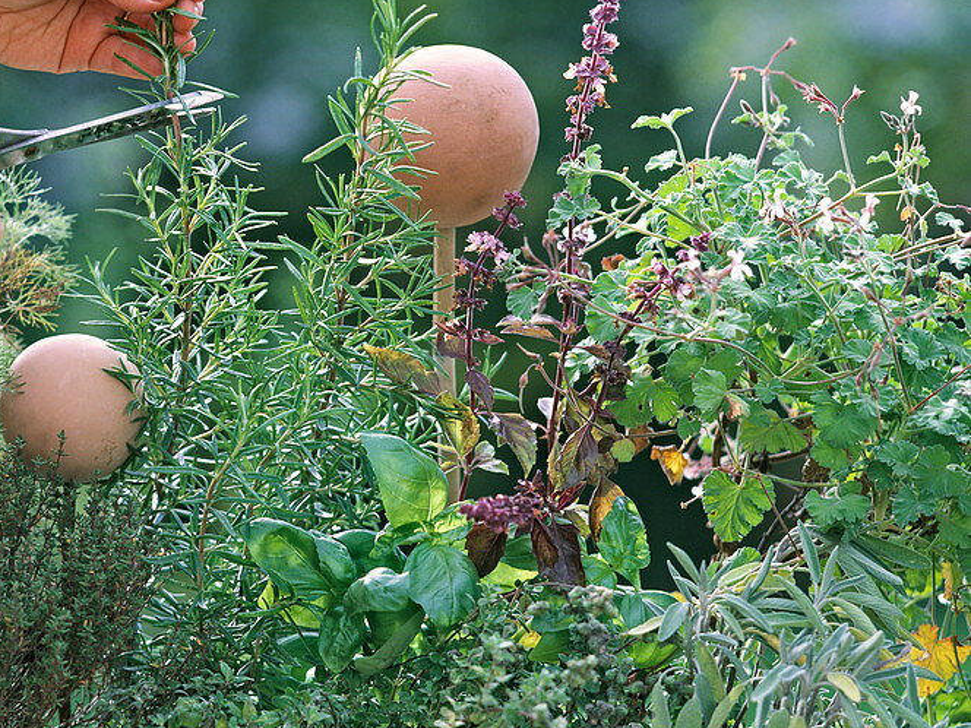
Please tell me the depth of the clay ball ornament @ 462,130 as seen from the camera.
(A) 57.8cm (B) 119.0cm (C) 28.1cm (D) 13.6cm
Answer: B
Calculate the distance from the scissors @ 16,141 to the clay ball ornament @ 462,130.
(A) 25.1cm (B) 14.0cm (C) 7.9cm
Answer: A
how far the surface at 951,461 from the surface at 805,316
(A) 3.3cm (B) 10.5cm (C) 1.8cm (D) 5.9cm
Answer: B
What distance is the scissors from the camera at?
(A) 310.7cm (B) 184.2cm (C) 524.1cm (D) 109.2cm
Answer: D
How far off is the surface at 3,698 from whoever took this picture?
(A) 34.8cm (B) 19.6cm (C) 61.6cm (D) 109.1cm
Answer: D
